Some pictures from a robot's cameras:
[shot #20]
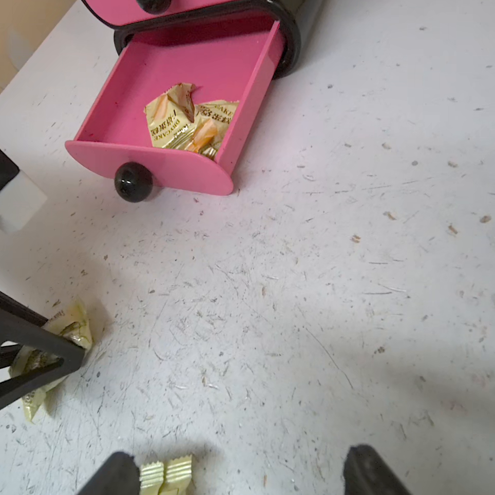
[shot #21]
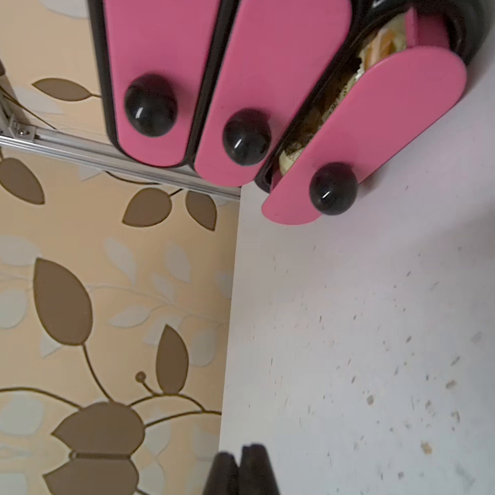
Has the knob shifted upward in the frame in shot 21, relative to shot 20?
yes
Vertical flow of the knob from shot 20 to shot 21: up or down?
up
